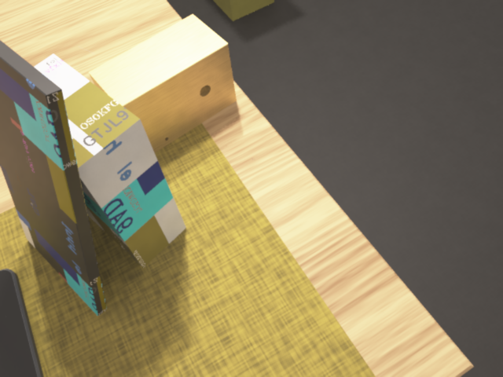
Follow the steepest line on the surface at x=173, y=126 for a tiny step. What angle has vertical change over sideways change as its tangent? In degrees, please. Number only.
90
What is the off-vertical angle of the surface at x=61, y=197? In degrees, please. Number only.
16
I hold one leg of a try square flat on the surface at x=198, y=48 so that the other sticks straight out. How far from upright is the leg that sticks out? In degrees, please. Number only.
0
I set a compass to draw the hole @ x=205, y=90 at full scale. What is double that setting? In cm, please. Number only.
1.2
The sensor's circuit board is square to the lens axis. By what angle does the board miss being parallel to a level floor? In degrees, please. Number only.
33
